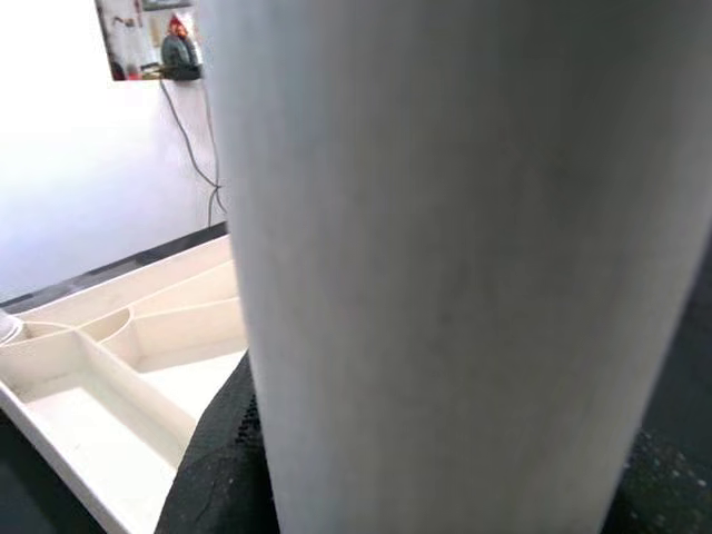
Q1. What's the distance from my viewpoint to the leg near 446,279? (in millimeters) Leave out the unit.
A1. 46

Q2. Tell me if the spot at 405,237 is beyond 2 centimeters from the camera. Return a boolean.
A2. True

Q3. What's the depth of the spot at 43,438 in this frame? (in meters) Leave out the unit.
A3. 0.218

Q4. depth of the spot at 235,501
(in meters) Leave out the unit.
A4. 0.060

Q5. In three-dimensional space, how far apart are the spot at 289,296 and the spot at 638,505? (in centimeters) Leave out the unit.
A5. 5.6

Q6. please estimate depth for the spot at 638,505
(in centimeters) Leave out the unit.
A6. 6.2

